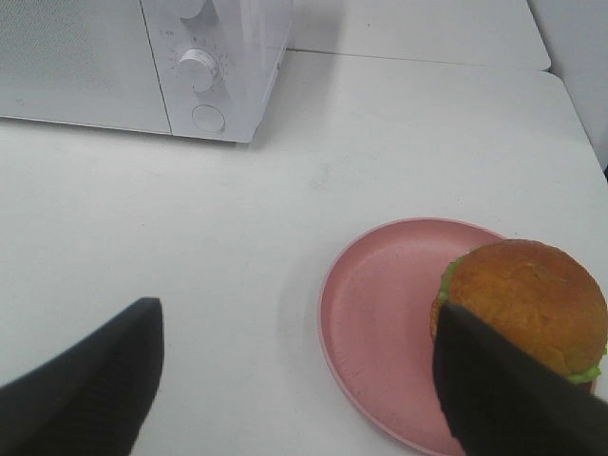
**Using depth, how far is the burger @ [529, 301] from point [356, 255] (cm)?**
15.1

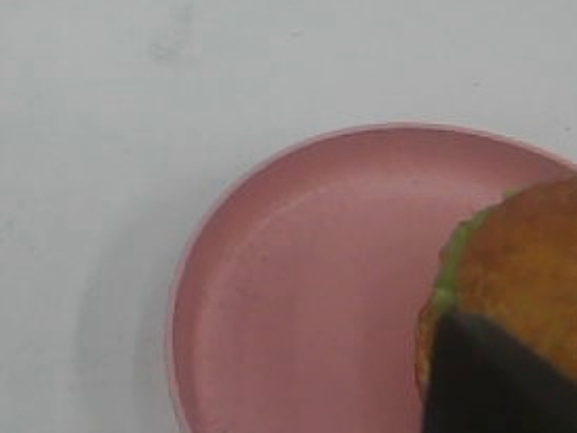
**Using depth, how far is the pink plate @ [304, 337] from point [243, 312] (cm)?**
2.4

